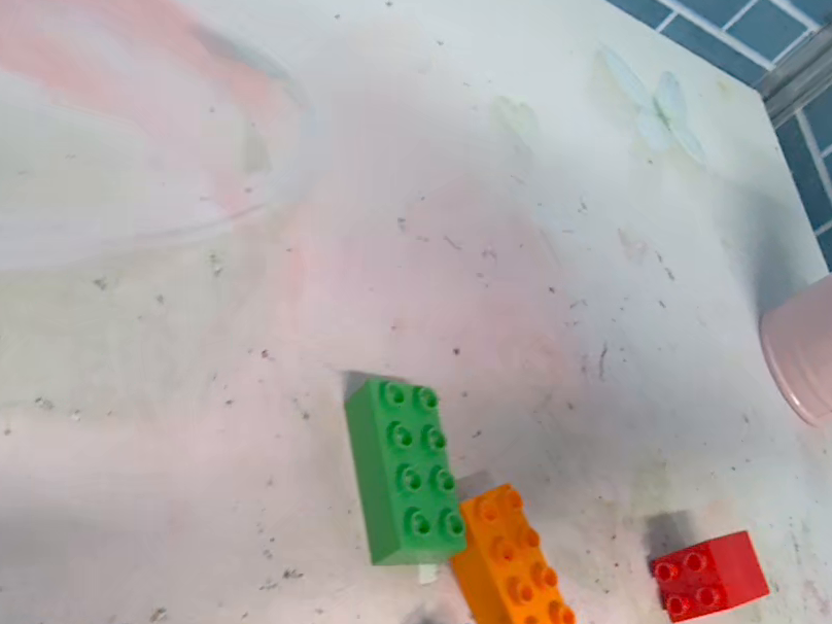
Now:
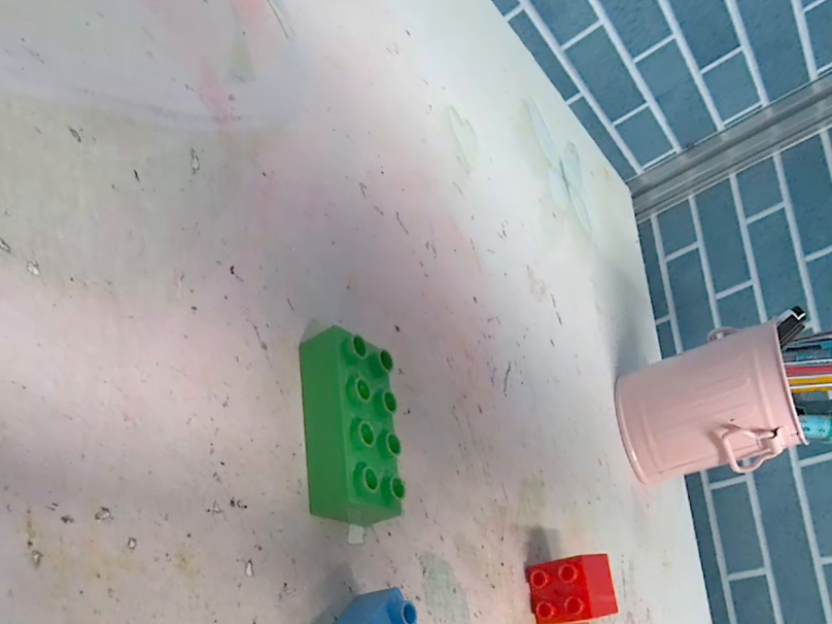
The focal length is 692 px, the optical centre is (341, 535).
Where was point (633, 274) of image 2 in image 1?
[775, 188]
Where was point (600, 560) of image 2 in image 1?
[739, 540]
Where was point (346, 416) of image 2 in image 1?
[390, 465]
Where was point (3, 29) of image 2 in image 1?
[27, 217]
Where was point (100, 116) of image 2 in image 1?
[120, 259]
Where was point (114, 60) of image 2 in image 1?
[128, 202]
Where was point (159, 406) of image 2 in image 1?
[202, 503]
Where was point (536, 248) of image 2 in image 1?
[628, 207]
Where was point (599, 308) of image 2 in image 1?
[726, 244]
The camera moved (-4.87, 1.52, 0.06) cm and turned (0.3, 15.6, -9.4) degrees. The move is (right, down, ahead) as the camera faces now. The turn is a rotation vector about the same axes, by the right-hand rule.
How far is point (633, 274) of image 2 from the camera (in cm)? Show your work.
In image 1: (775, 188)
Lens distortion: small, but non-square pixels can throw off triangulation
Estimated depth ≈ 69.2 cm
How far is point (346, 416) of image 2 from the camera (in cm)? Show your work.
In image 1: (390, 465)
Lens distortion: small
Corrected for the turn = (390, 465) rotated by (-0.3, -15.6, 9.4) degrees = (211, 461)
Parallax in x = 211 − 346 = -135 px
Pixels from centre = 211 − 341 = -130 px
Depth = (focal length × move right − pixels from centre × move ahead) ÷ parallax = (692 × (-4.87) − (-130) × 0.06) ÷ (-135) = (-3370.04 − (-7.8)) ÷ (-135) = -3362.24 ÷ (-135) = 24.9 cm
